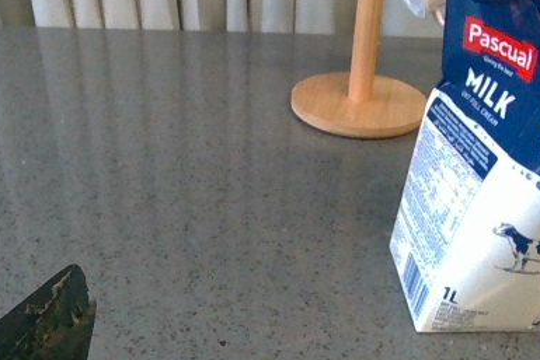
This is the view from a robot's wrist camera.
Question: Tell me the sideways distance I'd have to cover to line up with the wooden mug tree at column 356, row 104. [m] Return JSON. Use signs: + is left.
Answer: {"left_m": -0.078}

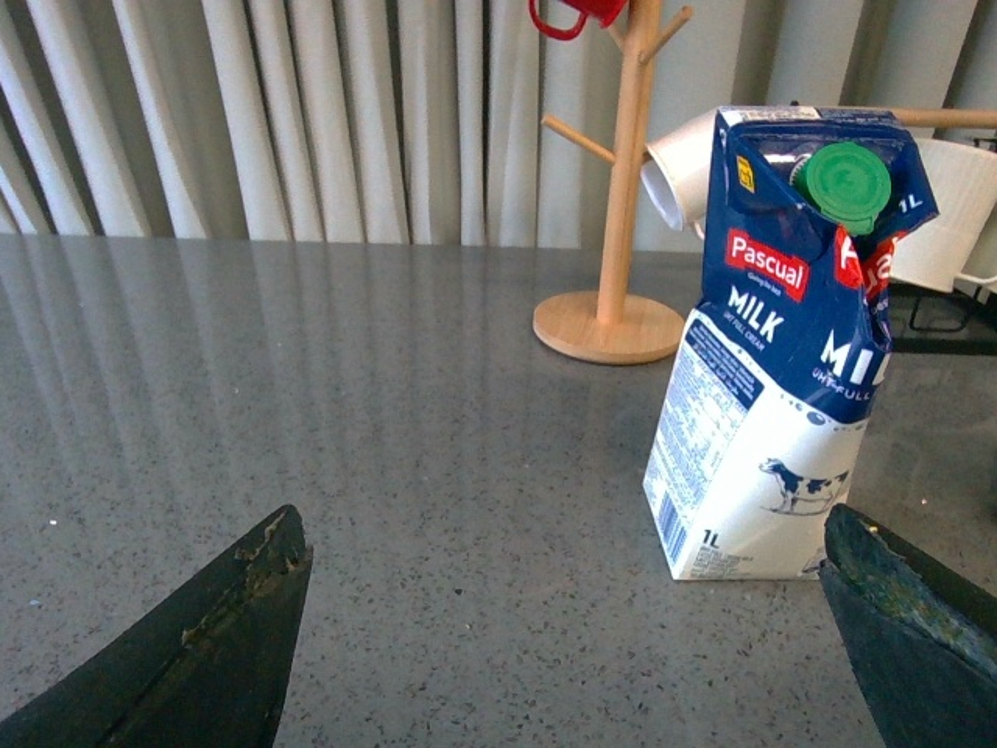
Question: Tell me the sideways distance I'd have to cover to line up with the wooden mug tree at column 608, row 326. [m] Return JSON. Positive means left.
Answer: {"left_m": -0.082}

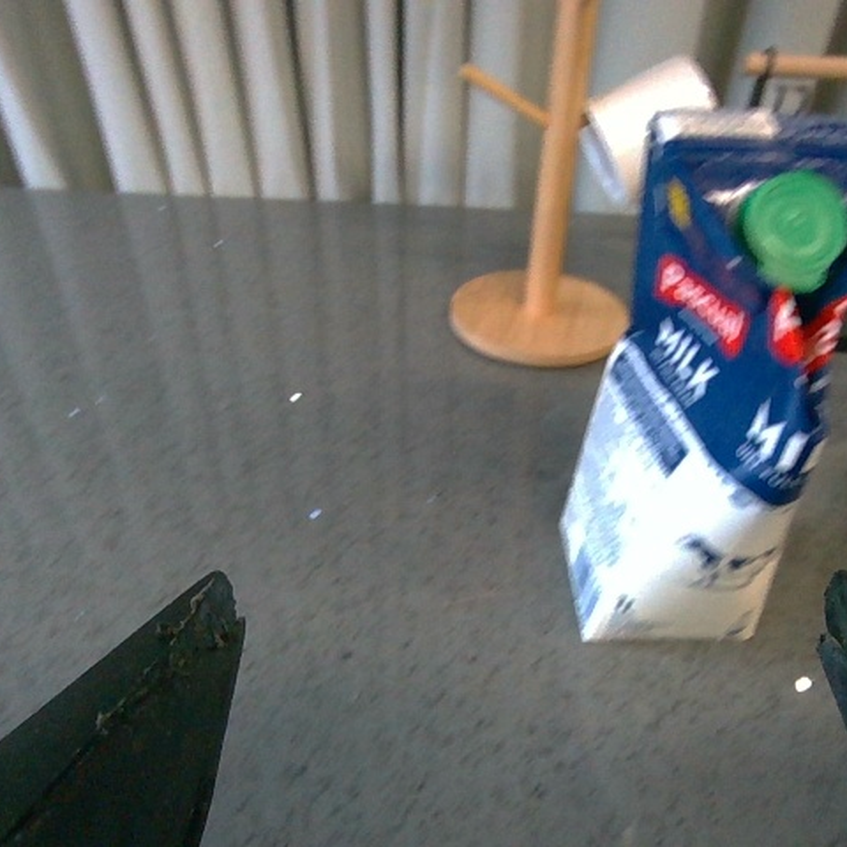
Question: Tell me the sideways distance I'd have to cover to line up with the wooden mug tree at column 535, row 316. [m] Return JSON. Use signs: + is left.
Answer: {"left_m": -0.048}

